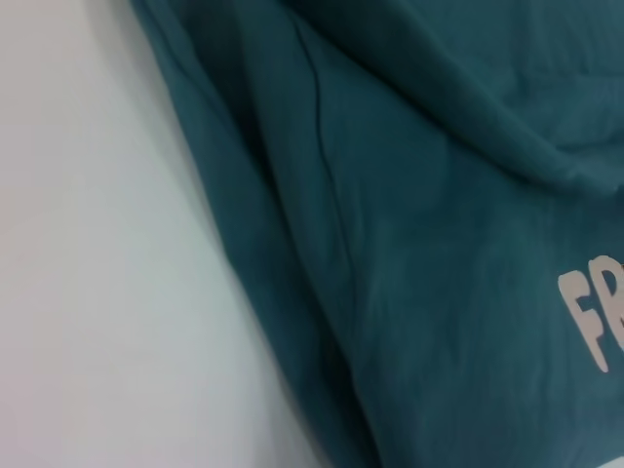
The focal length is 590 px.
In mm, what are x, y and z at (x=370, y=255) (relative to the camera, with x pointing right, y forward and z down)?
(25, 227, 7)

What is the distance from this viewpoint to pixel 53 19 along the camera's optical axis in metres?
0.202

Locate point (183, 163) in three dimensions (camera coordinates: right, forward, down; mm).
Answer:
(-43, 209, -26)

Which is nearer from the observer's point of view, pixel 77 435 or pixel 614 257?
pixel 77 435

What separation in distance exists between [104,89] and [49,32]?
25mm

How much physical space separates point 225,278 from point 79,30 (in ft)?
0.325

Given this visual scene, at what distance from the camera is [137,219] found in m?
0.196

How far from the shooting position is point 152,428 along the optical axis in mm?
177

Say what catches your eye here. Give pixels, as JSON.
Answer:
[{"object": "lettering", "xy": [594, 323]}, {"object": "shirt", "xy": [438, 244]}]

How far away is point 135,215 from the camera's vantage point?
0.195 metres

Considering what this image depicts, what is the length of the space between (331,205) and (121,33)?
0.097 meters

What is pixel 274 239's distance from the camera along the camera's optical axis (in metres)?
0.214

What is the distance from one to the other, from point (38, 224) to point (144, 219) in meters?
0.032

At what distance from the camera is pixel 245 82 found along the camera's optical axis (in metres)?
0.224

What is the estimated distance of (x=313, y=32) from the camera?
0.249 meters

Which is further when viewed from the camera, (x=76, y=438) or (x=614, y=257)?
(x=614, y=257)

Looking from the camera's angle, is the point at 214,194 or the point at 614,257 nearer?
the point at 214,194

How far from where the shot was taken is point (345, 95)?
0.249 meters
